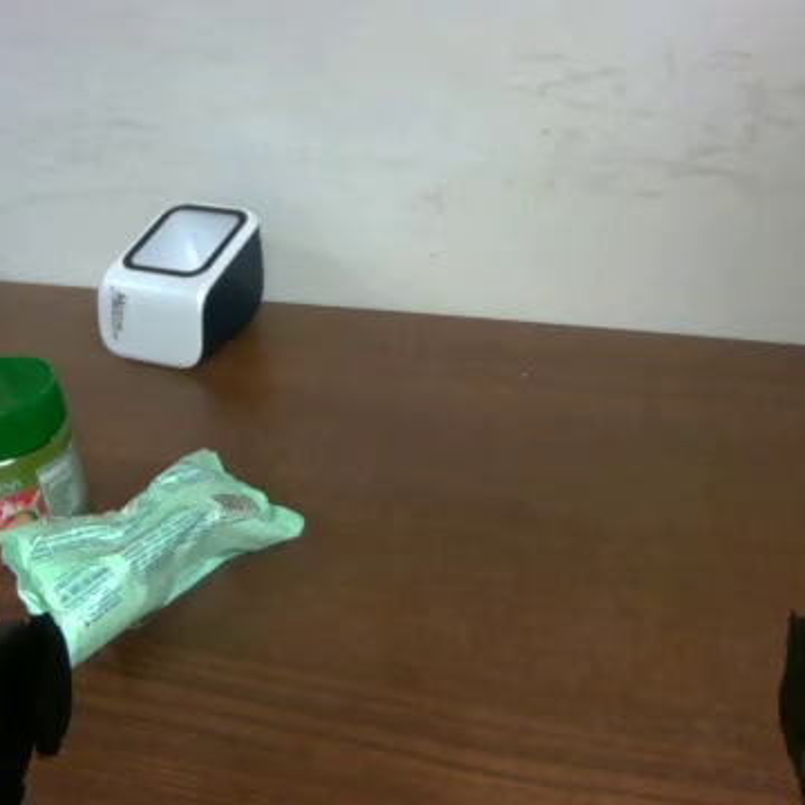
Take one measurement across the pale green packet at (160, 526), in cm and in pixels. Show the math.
Real span ~ 10.2 cm
Edge pixels: (27, 604), (238, 482)
Span in the image = sqrt((238 - 27)**2 + (604 - 482)**2) = 244 px
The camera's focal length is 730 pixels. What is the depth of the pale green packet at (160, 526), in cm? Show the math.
Distance = focal length * real span / span in the image = 730 * 10.2 / 244 = 30.5 cm
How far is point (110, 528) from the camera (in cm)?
31.0
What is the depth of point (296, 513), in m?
0.393
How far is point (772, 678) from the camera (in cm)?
30.1
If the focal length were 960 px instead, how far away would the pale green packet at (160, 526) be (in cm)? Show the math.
Distance = focal length * real span / span in the image = 960 * 10.2 / 244 = 40.1 cm
